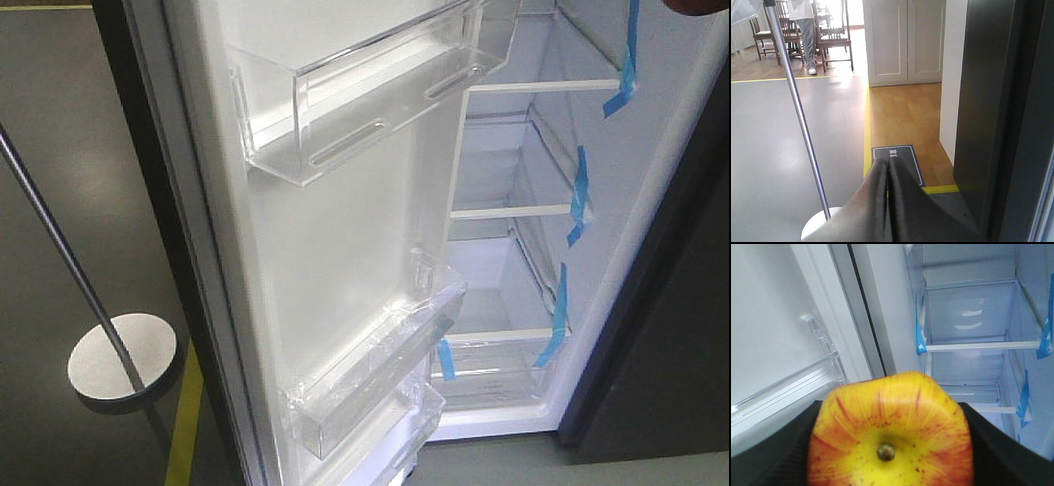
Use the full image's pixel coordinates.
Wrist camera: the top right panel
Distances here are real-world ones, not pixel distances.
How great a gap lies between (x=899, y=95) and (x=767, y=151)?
1.442 meters

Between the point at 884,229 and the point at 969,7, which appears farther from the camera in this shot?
the point at 969,7

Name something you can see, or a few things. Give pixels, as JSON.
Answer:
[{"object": "person", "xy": [801, 30]}]

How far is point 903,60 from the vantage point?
2.916m

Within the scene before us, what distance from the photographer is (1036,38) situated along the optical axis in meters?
0.257

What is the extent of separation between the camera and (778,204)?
1.368 m

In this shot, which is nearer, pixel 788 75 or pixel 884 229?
pixel 884 229

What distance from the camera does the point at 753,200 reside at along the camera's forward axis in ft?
4.625

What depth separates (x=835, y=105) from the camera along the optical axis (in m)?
2.594

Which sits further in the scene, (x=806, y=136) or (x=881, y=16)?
(x=881, y=16)

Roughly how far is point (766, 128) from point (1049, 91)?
90.23 inches

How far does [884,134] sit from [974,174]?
961 millimetres

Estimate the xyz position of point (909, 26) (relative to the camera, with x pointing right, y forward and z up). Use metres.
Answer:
(0.264, 2.742, 0.928)

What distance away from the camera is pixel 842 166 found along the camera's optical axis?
1646mm

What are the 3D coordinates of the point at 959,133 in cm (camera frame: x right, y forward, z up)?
(38.9, 130.2, -11.9)

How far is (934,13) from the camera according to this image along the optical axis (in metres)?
2.695

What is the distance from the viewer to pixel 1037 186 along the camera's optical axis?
0.297 meters

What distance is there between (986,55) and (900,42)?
6.522ft
